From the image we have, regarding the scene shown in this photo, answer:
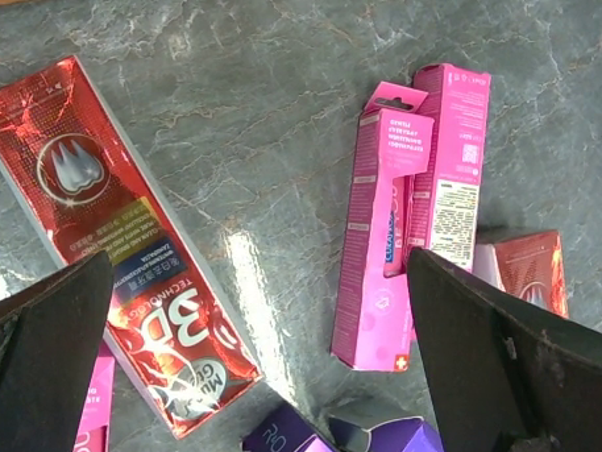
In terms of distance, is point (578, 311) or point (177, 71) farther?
point (578, 311)

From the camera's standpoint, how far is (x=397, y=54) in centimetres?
35.4

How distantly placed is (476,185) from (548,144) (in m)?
0.108

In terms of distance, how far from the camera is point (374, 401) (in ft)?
1.141

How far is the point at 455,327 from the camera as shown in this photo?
0.382 ft

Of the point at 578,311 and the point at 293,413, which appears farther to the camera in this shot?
the point at 578,311

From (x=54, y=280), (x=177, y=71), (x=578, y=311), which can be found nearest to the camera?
(x=54, y=280)

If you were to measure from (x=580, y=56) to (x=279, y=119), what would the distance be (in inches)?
10.38

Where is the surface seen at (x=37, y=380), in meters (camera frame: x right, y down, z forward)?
(-0.052, 0.030, 0.099)

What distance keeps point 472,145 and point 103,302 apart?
0.269 metres

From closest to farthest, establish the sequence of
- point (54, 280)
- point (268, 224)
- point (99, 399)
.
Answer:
point (54, 280) → point (99, 399) → point (268, 224)

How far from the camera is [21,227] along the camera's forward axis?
269 millimetres

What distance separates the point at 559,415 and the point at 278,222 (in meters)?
0.255

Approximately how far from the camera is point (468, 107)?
1.107ft

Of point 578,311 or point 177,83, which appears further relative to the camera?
point 578,311

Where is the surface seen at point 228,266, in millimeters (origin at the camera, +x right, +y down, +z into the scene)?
(-44, 25, 314)

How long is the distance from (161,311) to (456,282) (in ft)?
0.607

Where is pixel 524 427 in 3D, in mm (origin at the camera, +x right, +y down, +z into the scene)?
(36, 33, 87)

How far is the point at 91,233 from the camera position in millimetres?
249

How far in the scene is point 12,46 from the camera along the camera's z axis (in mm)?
263

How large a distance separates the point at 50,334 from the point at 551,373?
0.092 meters

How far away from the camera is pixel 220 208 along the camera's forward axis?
31.1 centimetres

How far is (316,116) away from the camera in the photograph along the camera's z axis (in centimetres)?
33.3
